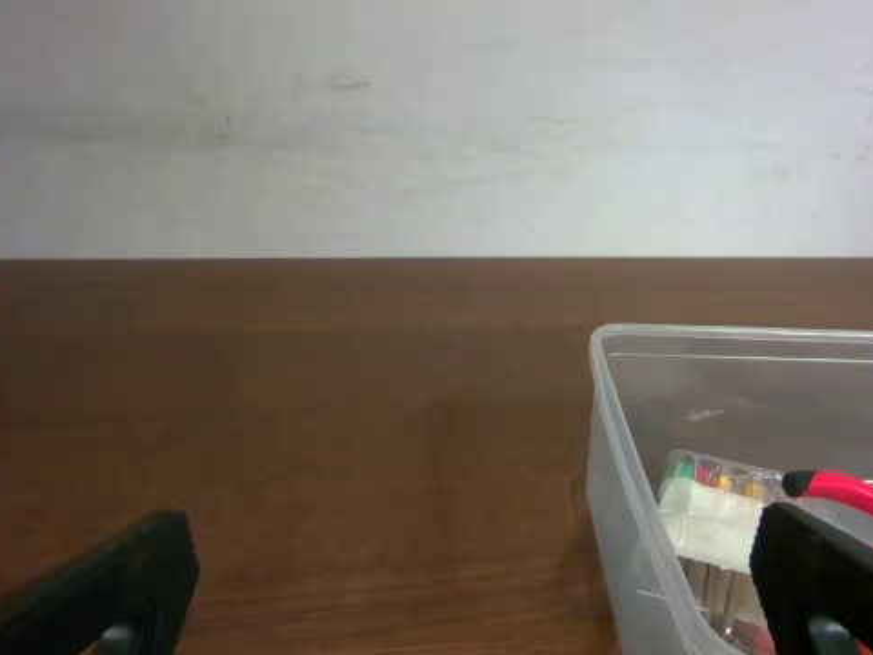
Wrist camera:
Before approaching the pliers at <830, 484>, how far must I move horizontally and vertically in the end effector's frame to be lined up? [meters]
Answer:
Right by 0.175 meters, down by 0.125 meters
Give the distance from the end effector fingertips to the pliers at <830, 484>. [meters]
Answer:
About 0.266 meters
